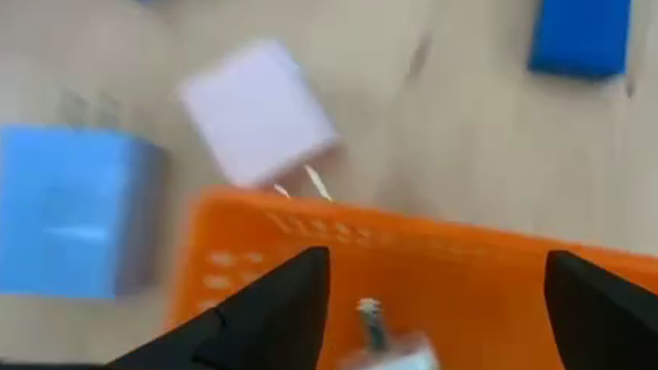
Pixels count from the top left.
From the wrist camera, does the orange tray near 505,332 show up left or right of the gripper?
Right
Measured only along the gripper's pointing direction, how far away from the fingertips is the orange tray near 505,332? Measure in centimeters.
About 6.3cm
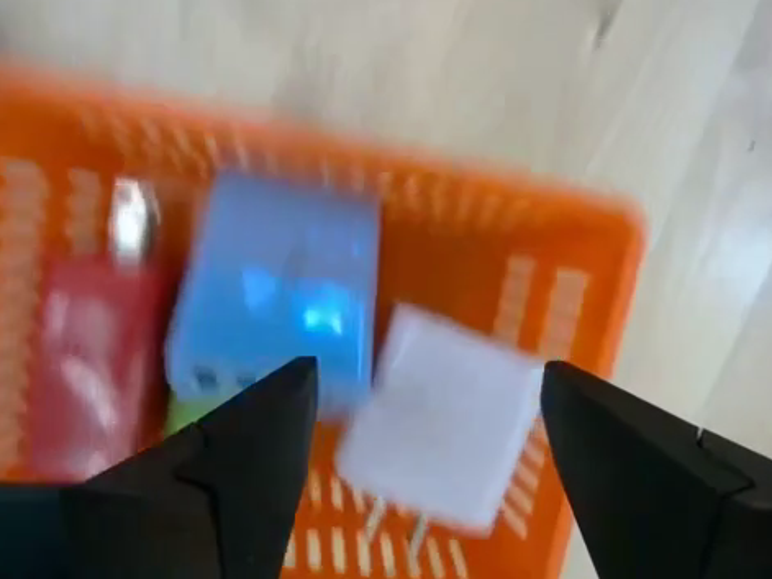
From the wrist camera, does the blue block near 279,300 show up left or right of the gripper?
Left
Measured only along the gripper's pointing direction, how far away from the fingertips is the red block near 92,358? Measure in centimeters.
About 1.2cm
